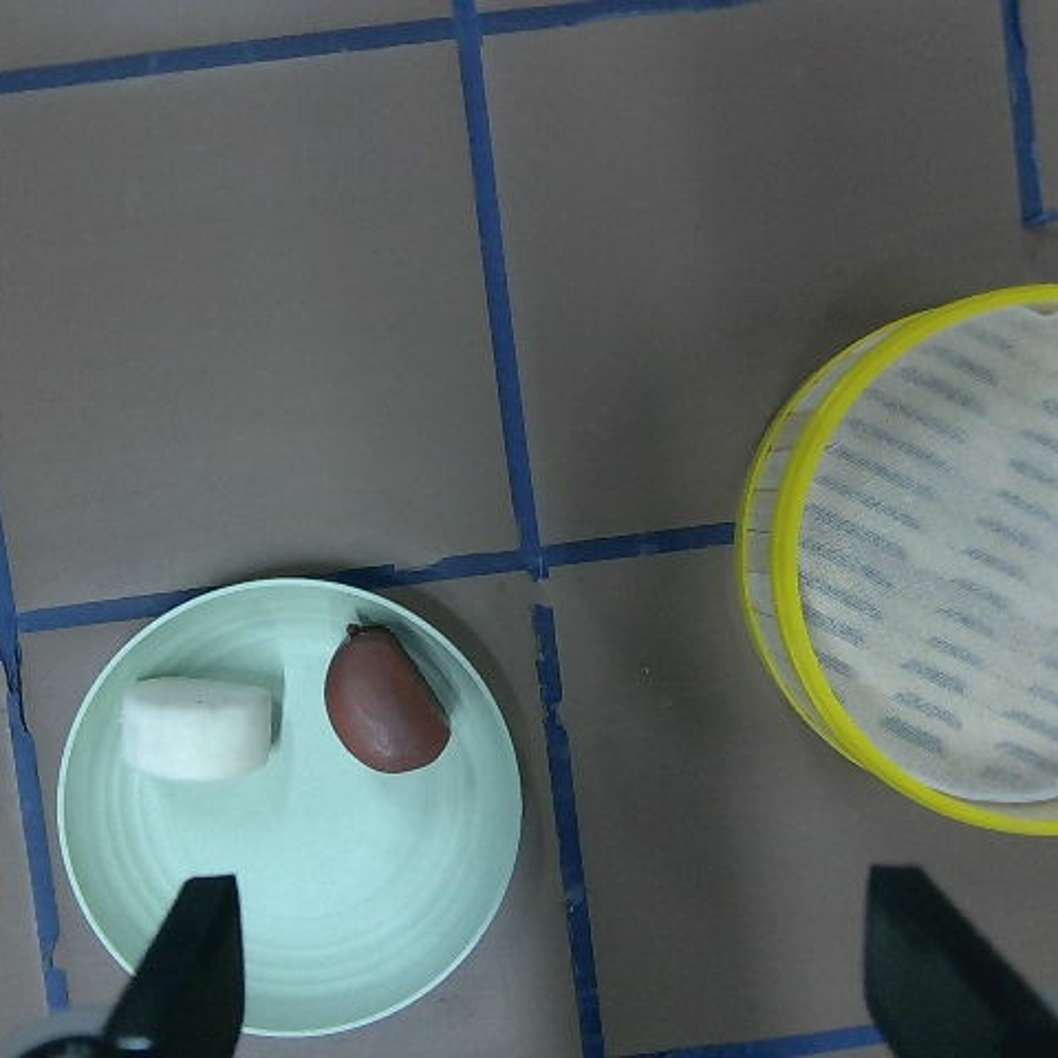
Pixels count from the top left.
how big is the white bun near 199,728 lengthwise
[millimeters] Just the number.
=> 65
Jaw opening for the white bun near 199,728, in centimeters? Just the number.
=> 4.4
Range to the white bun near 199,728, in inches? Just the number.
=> 18.0
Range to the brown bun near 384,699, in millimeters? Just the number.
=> 437
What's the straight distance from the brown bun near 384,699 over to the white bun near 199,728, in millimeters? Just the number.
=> 87
